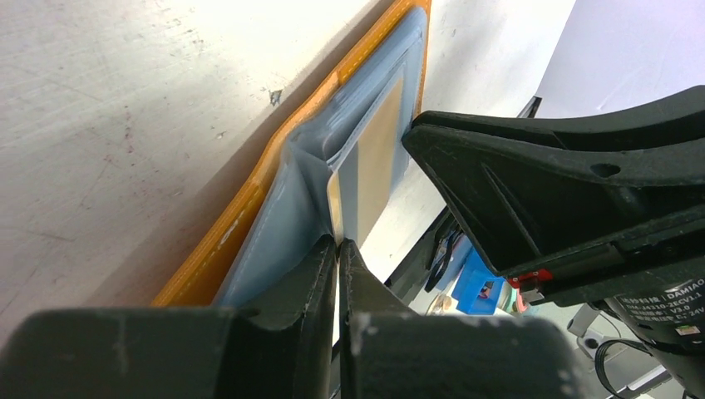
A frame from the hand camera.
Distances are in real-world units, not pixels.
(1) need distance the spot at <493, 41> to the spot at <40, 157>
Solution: 27.7 centimetres
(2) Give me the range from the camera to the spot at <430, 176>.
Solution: 17.2 centimetres
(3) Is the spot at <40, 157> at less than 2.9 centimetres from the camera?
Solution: No
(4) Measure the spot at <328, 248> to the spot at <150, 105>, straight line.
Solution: 7.3 centimetres
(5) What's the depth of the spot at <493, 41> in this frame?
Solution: 26.1 centimetres
